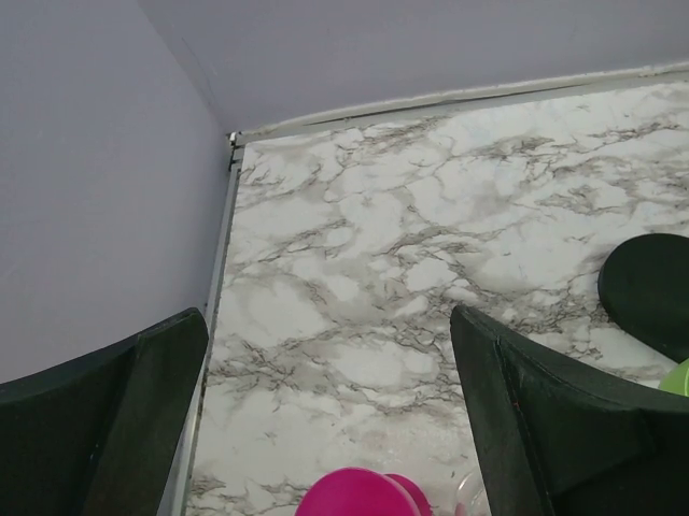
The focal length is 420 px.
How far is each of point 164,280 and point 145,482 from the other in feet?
1.438

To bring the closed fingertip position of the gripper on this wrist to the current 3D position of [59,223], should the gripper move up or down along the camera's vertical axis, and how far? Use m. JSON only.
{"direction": "up", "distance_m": 0.055}

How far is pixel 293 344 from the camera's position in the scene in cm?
49.1

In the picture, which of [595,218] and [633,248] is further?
[595,218]

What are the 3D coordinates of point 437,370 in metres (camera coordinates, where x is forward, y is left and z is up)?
(0.443, -0.094, -0.112)

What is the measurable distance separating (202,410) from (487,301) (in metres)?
0.343

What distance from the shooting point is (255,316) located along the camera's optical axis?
51.7 cm

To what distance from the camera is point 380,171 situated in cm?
57.7

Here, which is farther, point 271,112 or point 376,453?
point 271,112

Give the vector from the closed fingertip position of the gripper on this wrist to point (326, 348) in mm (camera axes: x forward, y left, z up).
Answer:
(331, 17, -78)

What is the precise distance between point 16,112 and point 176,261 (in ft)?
0.761

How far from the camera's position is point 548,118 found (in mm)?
556

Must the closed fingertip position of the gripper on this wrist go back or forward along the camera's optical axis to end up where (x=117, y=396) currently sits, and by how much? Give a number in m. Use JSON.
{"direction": "back", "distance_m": 0.058}

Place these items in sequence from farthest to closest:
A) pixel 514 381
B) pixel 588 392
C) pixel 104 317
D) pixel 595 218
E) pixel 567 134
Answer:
1. pixel 567 134
2. pixel 595 218
3. pixel 104 317
4. pixel 514 381
5. pixel 588 392

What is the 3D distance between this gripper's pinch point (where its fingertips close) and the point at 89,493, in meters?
0.085

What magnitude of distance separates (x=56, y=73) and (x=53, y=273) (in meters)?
0.186

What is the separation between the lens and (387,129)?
1.996 ft

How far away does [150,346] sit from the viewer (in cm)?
10.7

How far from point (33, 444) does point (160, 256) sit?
1.554 ft

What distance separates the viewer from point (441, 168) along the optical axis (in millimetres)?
557

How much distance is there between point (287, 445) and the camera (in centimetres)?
44.2

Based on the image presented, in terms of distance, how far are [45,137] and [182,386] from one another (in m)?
0.356

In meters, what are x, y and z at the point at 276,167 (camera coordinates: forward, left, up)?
(0.622, 0.107, 0.142)

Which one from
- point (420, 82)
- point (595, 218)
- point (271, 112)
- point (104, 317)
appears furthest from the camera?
point (271, 112)

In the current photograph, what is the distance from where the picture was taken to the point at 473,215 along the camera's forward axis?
1.691 ft

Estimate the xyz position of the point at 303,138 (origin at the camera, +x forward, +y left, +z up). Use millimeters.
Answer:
(638, 69, 190)

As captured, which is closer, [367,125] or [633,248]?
[633,248]
